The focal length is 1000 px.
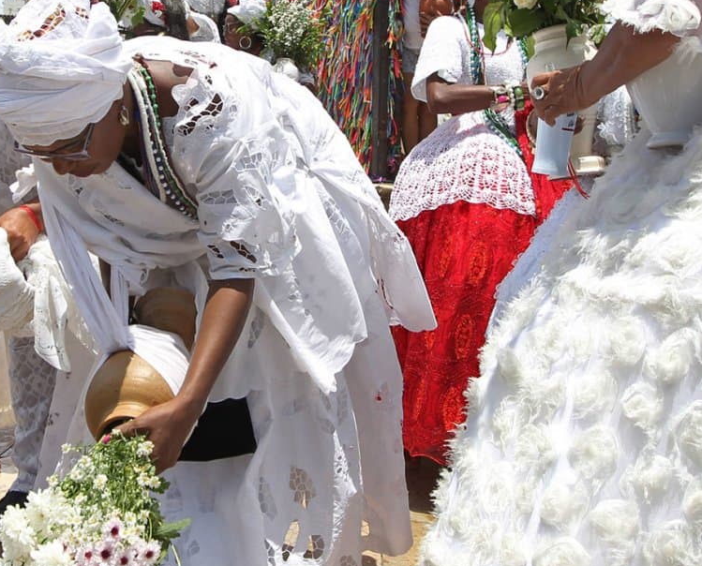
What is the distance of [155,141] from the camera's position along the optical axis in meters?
2.51

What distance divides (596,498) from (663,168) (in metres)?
0.74

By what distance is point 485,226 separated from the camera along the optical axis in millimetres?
3990

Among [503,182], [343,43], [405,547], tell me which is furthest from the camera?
[343,43]

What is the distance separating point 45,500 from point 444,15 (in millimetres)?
3056

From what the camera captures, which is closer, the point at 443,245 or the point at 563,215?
the point at 563,215

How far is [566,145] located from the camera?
291 cm

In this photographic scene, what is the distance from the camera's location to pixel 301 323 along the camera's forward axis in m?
2.67

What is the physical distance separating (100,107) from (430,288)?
6.56 ft

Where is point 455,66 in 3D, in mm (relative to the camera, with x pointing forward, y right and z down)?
(4009, 415, -862)

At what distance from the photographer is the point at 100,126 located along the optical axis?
2424 millimetres

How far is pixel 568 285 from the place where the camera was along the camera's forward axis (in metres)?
2.14

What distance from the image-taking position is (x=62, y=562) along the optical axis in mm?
1822

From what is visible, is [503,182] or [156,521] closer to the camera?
[156,521]

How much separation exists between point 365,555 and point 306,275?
123cm

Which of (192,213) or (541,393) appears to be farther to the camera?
(192,213)

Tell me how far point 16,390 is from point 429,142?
6.43 feet

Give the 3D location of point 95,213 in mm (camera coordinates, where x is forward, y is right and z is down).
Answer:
(2684, -694, -190)

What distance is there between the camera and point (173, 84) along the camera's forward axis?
8.32 ft

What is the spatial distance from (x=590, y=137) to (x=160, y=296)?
4.96ft

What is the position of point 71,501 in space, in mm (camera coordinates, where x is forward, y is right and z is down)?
(1933, -545, 427)

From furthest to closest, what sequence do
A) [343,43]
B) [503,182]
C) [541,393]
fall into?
[343,43]
[503,182]
[541,393]

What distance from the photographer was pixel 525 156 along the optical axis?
165 inches
